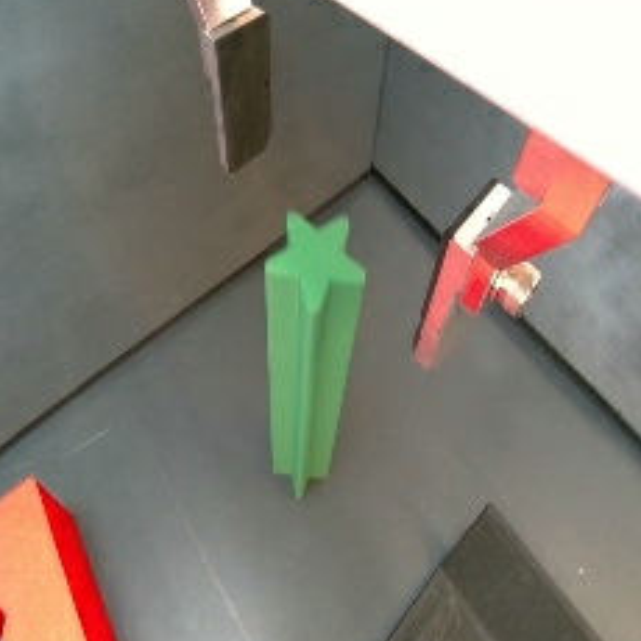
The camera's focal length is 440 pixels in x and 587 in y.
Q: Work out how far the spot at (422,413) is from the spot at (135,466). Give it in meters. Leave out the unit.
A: 0.188
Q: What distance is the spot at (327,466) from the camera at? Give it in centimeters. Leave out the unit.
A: 25.9
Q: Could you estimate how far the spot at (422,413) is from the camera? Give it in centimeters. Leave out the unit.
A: 29.7
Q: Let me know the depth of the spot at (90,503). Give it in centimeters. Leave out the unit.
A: 25.4
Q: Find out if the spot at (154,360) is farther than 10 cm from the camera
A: yep
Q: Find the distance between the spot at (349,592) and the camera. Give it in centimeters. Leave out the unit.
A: 24.5
